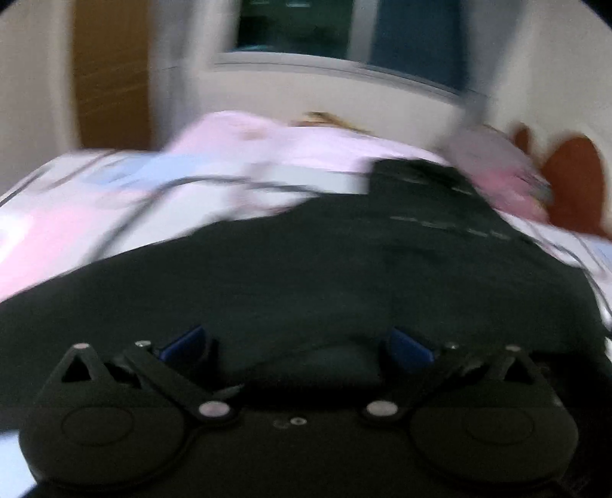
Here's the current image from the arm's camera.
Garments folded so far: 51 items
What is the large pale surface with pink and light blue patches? It looks like a bed covered with a patterned sheet.
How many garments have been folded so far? So far, 51 items have been folded.
Estimate depth: the coat @ (306, 276). Roughly is fine. Reply in plain English. Depth: 23 cm.
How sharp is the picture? Blurry, especially the background
How far is the spot at (528, 206) from where the picture was taken? Roughly is fine. Reply in plain English. 102 cm.
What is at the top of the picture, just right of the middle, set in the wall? A window
